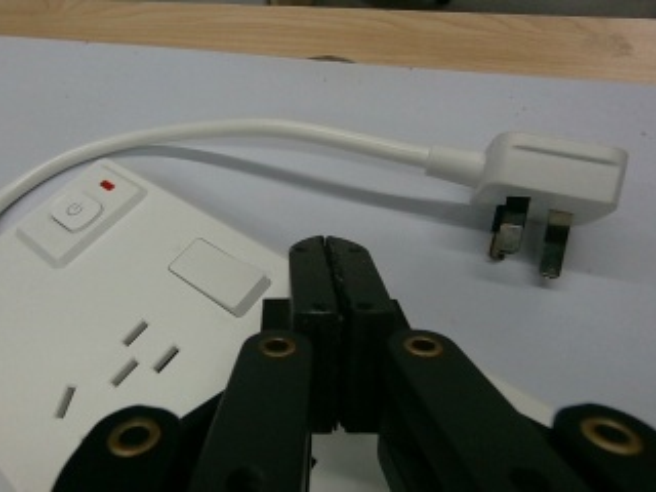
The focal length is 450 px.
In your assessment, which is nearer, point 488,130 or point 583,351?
point 583,351

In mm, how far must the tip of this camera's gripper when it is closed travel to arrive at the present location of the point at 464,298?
56

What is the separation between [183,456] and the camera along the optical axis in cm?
5.5

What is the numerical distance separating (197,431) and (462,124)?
171 mm

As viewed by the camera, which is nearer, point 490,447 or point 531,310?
point 490,447

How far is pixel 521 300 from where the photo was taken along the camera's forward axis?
14.3 centimetres

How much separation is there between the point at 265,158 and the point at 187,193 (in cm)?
3.6

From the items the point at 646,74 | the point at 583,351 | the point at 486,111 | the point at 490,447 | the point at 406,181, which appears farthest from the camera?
the point at 646,74

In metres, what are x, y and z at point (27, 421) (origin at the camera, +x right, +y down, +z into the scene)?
(-0.073, 0.043, 0.102)

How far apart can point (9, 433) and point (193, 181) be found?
0.370 feet

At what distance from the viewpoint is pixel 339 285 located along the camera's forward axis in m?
0.089

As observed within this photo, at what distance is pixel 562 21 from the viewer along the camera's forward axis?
274 mm

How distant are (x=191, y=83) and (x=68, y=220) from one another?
0.119 metres

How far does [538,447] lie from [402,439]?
0.021 meters

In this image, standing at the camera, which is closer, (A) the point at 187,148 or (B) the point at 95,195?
(B) the point at 95,195

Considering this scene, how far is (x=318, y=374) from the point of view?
7.8cm

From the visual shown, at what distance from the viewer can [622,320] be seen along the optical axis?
13.8 cm

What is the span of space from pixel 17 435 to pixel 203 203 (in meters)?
0.101

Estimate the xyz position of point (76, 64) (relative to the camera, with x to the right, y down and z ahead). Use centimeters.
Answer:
(-14.8, -10.7, 24.9)

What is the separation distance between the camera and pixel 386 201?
170mm

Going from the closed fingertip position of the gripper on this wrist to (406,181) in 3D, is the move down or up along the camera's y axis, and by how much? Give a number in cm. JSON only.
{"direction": "up", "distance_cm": 3.1}

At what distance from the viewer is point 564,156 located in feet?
0.425

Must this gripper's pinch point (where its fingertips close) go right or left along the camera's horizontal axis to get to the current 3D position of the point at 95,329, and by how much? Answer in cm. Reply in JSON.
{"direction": "left", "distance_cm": 6.1}

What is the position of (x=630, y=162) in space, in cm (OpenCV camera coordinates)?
(11.1, -3.1, 17.5)

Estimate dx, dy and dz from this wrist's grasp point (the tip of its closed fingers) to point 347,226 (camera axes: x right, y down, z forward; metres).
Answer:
(0.009, -0.014, 0.052)

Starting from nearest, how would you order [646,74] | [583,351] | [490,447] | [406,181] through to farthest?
[490,447], [583,351], [406,181], [646,74]

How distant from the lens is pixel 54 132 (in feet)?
0.695
